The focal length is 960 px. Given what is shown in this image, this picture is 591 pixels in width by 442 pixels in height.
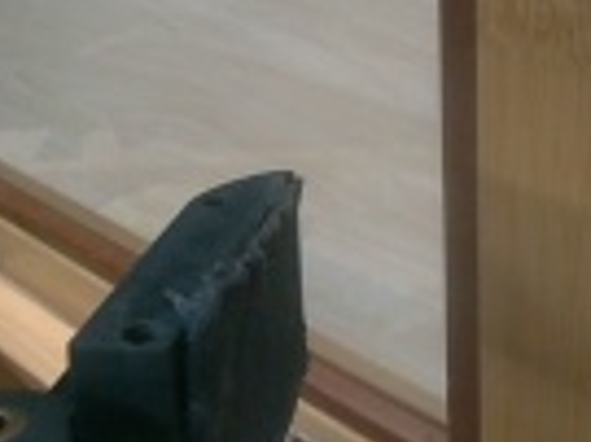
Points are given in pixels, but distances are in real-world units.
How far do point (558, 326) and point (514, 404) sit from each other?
0.016 m

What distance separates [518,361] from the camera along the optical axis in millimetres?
117

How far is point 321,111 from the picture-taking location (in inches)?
5.46

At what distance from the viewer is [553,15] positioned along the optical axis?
9.2 cm

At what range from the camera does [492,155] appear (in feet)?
0.347

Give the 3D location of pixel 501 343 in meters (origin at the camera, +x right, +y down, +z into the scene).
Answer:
(0.026, 0.015, 0.117)

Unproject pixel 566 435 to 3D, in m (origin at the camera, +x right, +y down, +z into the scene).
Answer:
(0.034, 0.027, 0.116)

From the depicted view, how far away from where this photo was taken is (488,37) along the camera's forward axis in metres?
0.099

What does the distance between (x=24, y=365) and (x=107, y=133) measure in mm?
54

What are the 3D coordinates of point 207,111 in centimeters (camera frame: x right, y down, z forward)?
(-1.3, -1.8, 16.1)

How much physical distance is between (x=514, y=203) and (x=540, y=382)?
0.024 m

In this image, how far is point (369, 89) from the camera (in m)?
0.128

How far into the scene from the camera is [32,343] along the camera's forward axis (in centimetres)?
21.5

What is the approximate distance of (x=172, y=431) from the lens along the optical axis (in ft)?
0.235

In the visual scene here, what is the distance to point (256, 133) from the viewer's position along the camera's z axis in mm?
150

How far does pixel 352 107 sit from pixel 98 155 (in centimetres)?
7.9
